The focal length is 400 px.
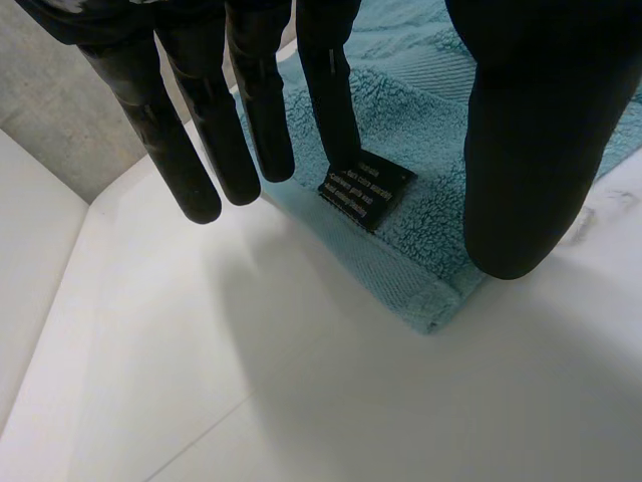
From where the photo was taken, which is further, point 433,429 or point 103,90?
point 103,90

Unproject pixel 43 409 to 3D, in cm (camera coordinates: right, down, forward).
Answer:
(-15.2, 9.0, 21.4)

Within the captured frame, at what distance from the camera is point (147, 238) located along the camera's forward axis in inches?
11.97

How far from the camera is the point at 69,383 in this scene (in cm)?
21.6

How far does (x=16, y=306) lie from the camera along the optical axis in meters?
0.30

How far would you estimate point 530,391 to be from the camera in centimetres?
8.4

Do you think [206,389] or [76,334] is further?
[76,334]

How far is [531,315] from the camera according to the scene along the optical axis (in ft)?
0.31

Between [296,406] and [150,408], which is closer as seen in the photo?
[296,406]

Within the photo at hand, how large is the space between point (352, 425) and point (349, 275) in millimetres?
54

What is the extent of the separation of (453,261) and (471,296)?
0.01 m

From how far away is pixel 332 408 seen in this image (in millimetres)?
109

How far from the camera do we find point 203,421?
135 millimetres

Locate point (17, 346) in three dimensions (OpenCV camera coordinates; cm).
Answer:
(-21.7, 7.3, 27.8)

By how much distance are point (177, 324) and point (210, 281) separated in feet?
0.09

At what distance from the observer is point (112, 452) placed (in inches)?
6.00

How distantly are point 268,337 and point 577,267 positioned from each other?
0.330ft
